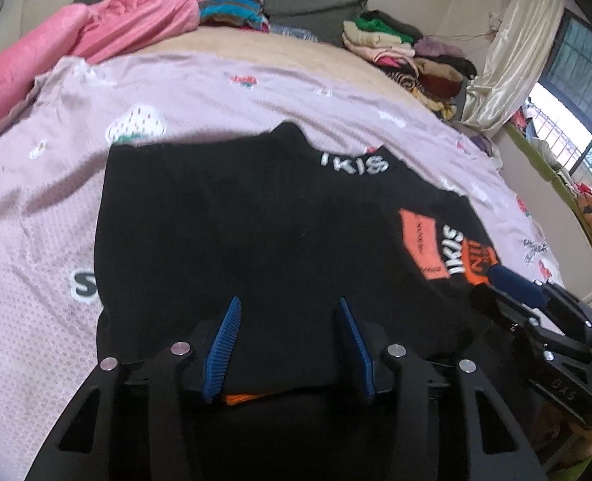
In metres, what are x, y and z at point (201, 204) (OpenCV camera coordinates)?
(-0.058, -0.022, 0.144)

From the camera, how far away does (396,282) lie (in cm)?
15.4

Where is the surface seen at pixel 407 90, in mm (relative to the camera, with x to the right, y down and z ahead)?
(734, -968, 1284)

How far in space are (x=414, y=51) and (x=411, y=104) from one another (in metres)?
0.932

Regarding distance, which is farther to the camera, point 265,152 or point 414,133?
point 414,133

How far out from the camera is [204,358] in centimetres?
7.0

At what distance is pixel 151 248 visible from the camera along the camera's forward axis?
0.114 meters

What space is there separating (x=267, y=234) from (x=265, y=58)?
682 millimetres

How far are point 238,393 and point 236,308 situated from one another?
38mm

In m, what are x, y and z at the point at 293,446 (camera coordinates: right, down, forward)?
(0.000, 0.099, 0.089)

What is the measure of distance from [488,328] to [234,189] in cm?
25.4

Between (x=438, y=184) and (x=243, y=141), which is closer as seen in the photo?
(x=243, y=141)

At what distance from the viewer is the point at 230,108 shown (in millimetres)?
262

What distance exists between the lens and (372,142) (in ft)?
1.062

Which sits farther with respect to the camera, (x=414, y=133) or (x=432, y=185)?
(x=414, y=133)

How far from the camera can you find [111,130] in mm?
172

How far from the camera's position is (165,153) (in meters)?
0.158

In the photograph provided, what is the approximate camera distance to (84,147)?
6.15 inches

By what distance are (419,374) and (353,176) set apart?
0.657ft

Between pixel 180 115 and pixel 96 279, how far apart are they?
191 millimetres

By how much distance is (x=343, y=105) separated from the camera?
393 mm

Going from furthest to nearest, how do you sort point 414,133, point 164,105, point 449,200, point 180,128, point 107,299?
point 414,133, point 449,200, point 164,105, point 180,128, point 107,299

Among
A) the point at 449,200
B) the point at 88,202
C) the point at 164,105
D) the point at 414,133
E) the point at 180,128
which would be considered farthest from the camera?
the point at 414,133
